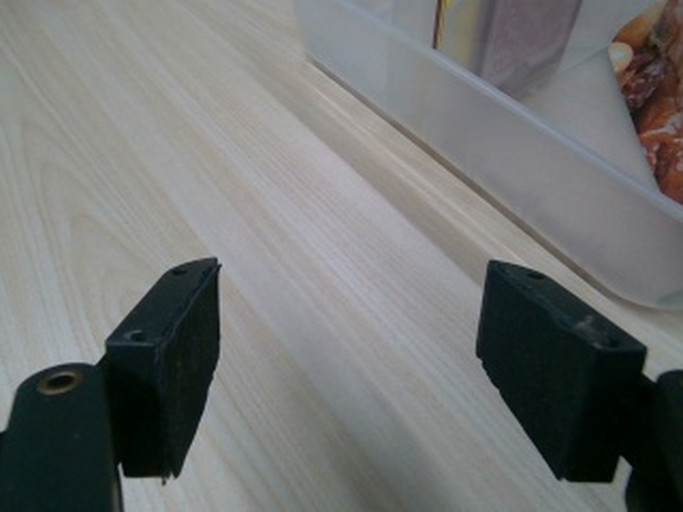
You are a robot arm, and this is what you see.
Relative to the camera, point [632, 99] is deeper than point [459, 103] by 0.051 m.
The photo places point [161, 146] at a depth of 0.216 m.
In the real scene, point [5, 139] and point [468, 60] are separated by 0.227 m, point to point.
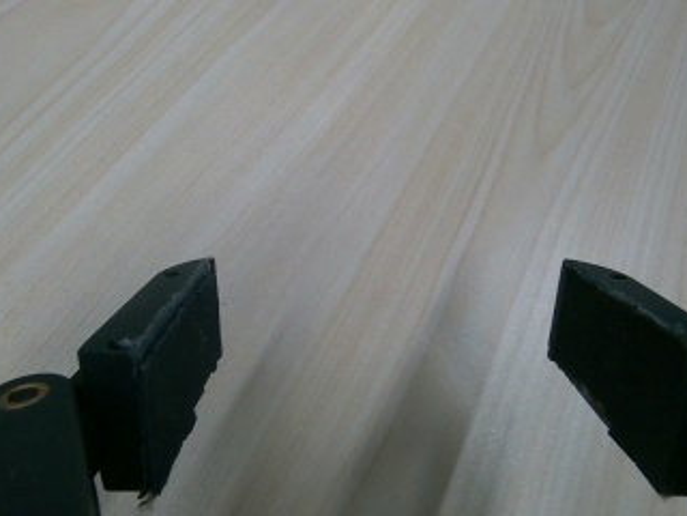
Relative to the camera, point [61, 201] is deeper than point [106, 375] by 0.073 m.
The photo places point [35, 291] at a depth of 0.126 m.
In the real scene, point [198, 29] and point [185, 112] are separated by 0.041 m, point to point.
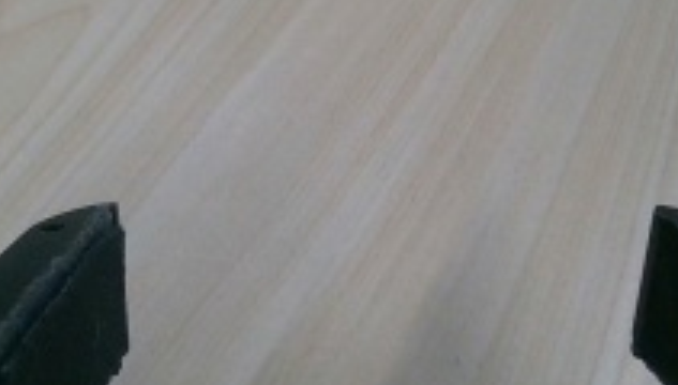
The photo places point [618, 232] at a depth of 0.166 m.
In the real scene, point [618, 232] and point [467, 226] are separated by 0.036 m, point to point.
